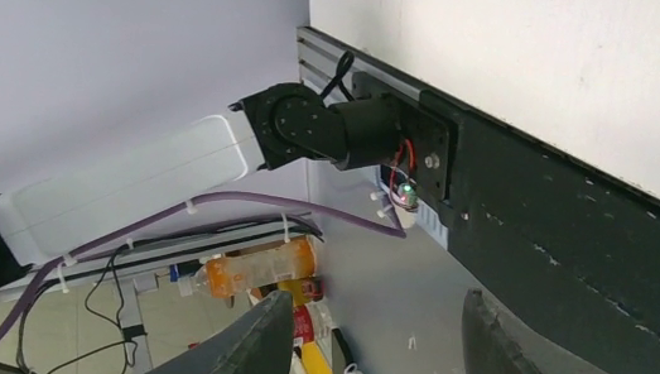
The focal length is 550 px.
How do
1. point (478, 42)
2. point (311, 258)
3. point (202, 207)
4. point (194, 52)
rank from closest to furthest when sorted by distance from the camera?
point (478, 42), point (194, 52), point (202, 207), point (311, 258)

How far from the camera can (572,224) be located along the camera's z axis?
0.32 metres

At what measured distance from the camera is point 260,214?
871mm

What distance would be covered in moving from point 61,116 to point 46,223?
342mm

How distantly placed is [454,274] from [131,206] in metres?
0.28

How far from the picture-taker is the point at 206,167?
0.47 metres

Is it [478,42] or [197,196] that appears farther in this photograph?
[197,196]

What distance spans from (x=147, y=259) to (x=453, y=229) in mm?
521

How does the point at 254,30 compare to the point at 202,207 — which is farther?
the point at 202,207

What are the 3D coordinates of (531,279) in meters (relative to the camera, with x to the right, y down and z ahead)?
(0.141, 0.065, 0.365)

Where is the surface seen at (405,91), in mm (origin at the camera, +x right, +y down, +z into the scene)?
(71, -87, 506)

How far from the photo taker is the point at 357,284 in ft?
2.41

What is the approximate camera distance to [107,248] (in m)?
0.80

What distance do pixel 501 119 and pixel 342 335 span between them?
552 millimetres

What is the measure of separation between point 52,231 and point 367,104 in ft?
0.92

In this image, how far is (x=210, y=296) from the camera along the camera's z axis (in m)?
0.89

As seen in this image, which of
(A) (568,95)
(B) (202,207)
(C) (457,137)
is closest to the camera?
(A) (568,95)

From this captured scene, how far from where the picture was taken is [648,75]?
256mm

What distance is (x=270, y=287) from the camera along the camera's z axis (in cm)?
93.1

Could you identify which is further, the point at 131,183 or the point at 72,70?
the point at 72,70

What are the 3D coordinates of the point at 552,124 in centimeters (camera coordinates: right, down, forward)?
(13.6, -3.8, 32.5)

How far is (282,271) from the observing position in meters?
0.91

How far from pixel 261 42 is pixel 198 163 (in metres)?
0.35
